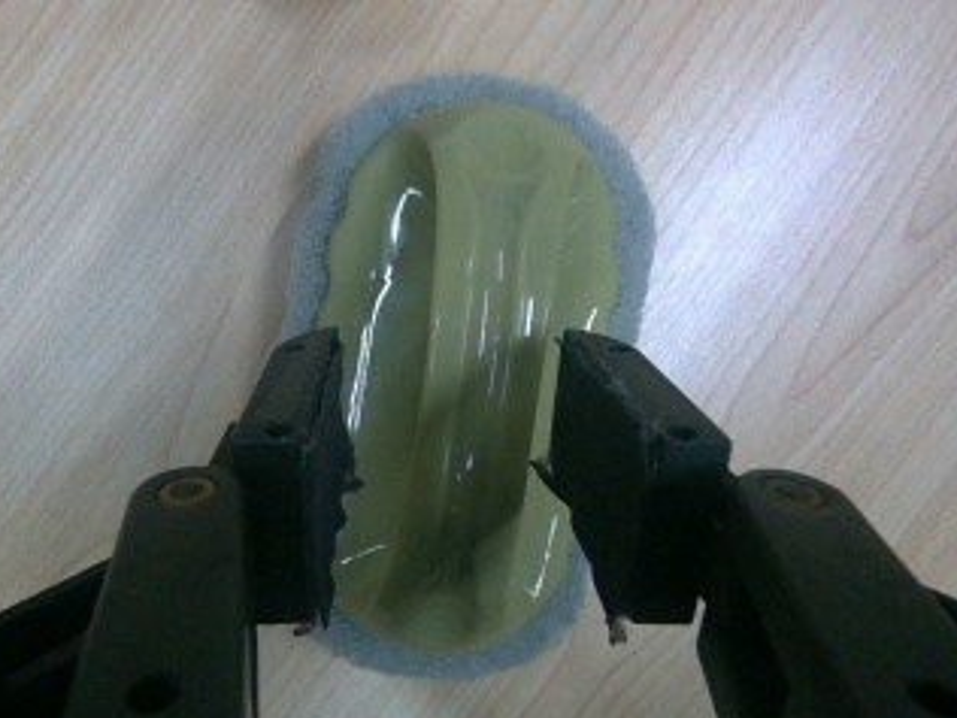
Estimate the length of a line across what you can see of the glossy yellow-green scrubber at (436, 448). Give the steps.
True size: about 13.3 cm
Endpoints: (395, 669), (506, 80)
Size in pixels = sqrt((506 - 395)^2 + (669 - 80)^2) = 599 px
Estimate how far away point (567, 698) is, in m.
0.174
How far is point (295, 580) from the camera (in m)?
0.079
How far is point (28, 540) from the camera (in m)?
0.170
